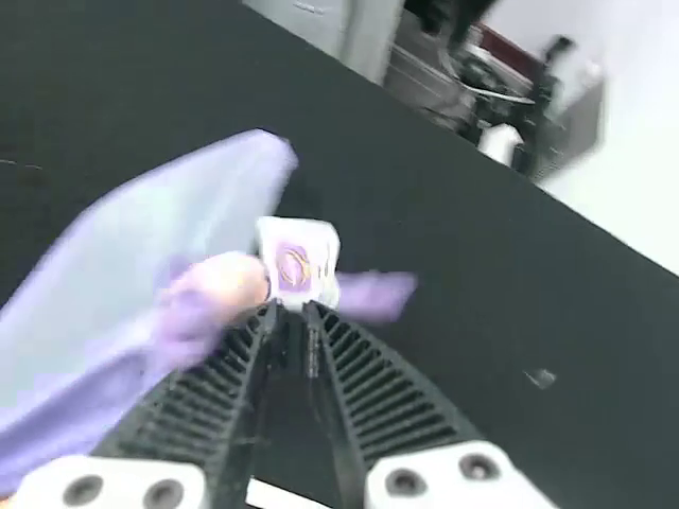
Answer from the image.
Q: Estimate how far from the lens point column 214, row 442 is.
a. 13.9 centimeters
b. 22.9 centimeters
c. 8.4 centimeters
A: c
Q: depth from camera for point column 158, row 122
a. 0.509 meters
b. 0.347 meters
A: b
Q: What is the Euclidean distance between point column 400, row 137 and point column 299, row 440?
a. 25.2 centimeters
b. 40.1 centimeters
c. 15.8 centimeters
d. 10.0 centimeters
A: a
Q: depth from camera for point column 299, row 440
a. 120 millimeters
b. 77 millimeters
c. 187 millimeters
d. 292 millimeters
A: d
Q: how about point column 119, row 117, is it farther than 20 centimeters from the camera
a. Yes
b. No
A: a
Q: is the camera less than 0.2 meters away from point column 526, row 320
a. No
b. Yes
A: a
